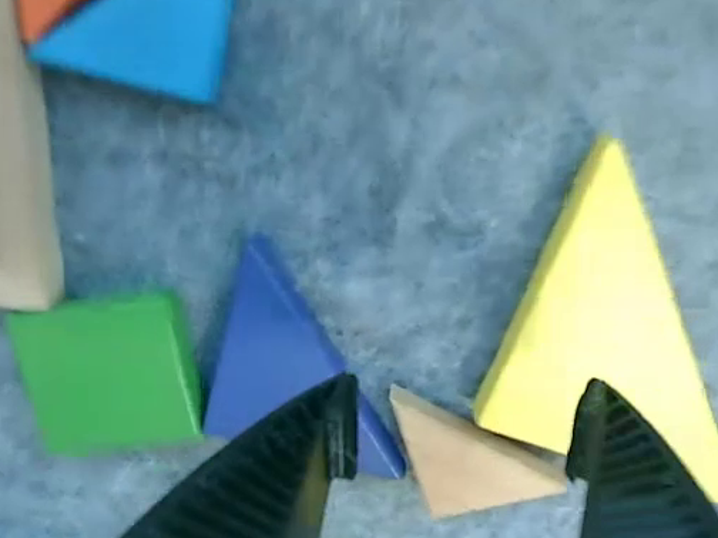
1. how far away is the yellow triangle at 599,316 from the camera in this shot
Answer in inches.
5.4 inches
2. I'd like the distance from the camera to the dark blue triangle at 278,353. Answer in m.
0.137 metres
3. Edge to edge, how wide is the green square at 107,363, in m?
0.035 metres
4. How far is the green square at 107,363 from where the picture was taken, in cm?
13.8 centimetres
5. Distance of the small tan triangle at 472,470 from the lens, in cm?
14.9 centimetres
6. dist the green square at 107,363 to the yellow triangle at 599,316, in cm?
10.5 centimetres
